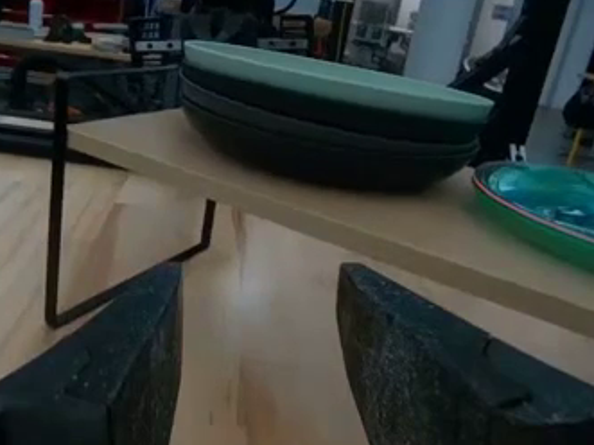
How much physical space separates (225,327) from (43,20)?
3092 millimetres

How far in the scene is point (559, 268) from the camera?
0.28 meters

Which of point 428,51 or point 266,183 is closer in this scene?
point 266,183

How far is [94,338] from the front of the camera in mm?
72

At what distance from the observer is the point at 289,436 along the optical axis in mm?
360

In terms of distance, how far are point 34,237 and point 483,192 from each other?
1.310ft

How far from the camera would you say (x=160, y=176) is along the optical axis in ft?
1.08

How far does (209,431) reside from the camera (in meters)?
0.35

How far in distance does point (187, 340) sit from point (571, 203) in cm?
27.0

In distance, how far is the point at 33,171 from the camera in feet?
2.25

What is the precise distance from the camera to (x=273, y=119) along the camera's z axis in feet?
1.01

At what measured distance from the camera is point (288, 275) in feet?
1.83

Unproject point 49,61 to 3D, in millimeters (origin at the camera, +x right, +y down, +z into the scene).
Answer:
(-1199, -778, 2647)

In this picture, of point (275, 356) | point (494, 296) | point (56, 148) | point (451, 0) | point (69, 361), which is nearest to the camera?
point (69, 361)

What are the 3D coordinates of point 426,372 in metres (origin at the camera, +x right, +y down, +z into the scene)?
(0.015, 0.018, 0.075)

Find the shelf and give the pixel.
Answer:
(133, 144)

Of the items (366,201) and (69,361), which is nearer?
(69,361)

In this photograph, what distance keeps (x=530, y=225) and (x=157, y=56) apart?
0.41m
